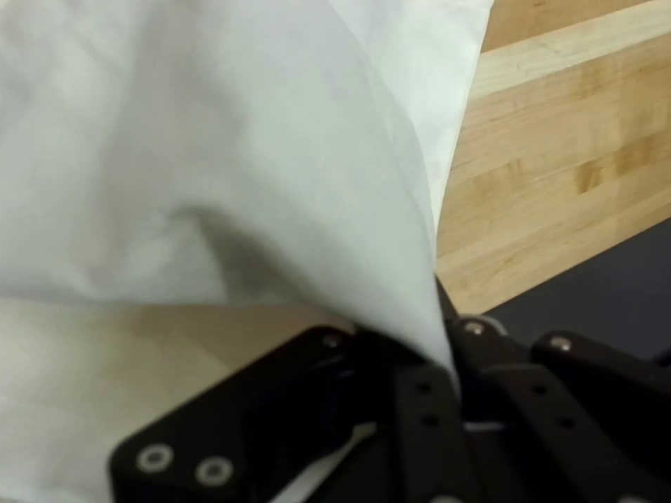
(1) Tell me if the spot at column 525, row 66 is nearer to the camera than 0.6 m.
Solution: yes
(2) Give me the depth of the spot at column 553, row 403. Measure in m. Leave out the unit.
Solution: 0.093
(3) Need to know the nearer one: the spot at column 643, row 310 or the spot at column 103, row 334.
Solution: spot at column 103, row 334
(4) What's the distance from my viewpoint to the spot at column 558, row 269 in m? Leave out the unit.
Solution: 0.430
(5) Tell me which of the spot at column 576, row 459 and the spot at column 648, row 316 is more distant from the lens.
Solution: spot at column 648, row 316
